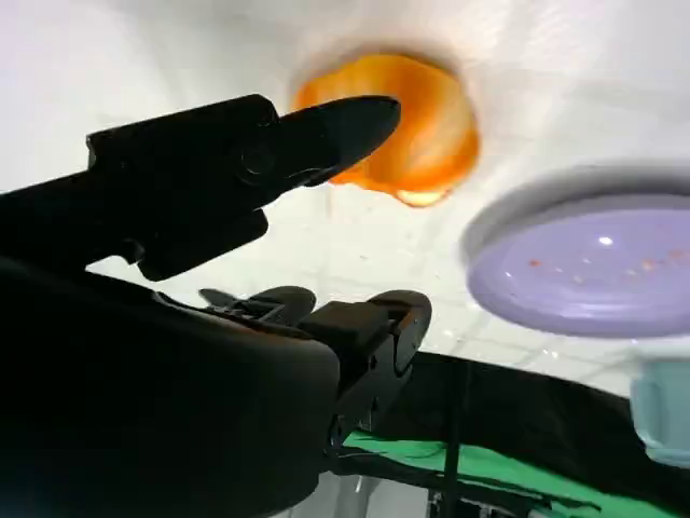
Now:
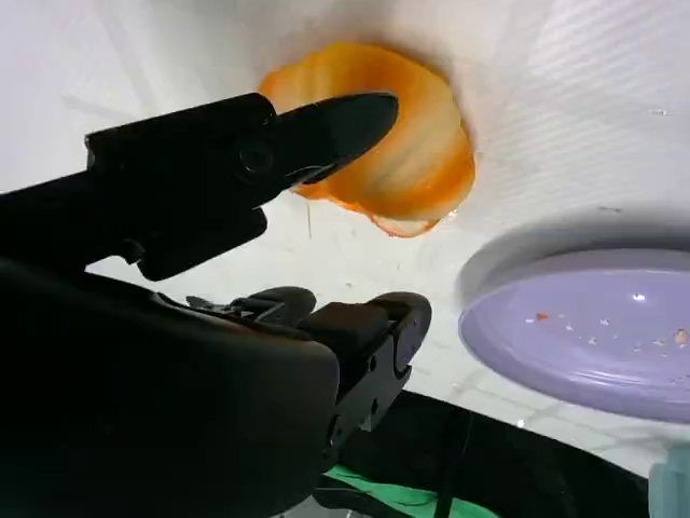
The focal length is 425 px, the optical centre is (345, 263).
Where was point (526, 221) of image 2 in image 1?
[521, 184]
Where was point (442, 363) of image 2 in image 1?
[447, 318]
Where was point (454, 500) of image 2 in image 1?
[461, 446]
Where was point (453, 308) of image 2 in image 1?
[460, 265]
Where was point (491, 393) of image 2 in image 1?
[491, 340]
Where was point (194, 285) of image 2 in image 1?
[211, 276]
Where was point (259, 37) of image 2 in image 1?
[294, 52]
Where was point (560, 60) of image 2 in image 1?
[545, 56]
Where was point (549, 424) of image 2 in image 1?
[543, 361]
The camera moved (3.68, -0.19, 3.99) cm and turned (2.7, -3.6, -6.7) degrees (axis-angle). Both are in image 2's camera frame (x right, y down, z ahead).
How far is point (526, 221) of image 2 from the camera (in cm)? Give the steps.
In image 1: (521, 184)
Lens distortion: small
Without the rotation = (521, 184) rotated by (-2.7, 3.6, 6.7) degrees = (559, 226)
Disparity in x = 559 − 526 = 33 px
Pixels from centre = 559 − 345 = 214 px
Depth = (focal length × move right − pixels from centre × move ahead) / disparity = (425 × 3.68 − 214 × 3.99) / 33 = (1564 − 853.86) / 33 = 710.14 / 33 = 21.5 cm
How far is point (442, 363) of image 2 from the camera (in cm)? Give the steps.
In image 1: (447, 318)
Lens distortion: small
Without the rotation = (447, 318) rotated by (-2.7, 3.6, 6.7) degrees = (468, 353)
Disparity in x = 468 − 442 = 26 px
Pixels from centre = 468 − 345 = 123 px
Depth = (focal length × move right − pixels from centre × move ahead) / disparity = (425 × 3.68 − 123 × 3.99) / 26 = (1564 − 490.77) / 26 = 1073.23 / 26 = 41.3 cm
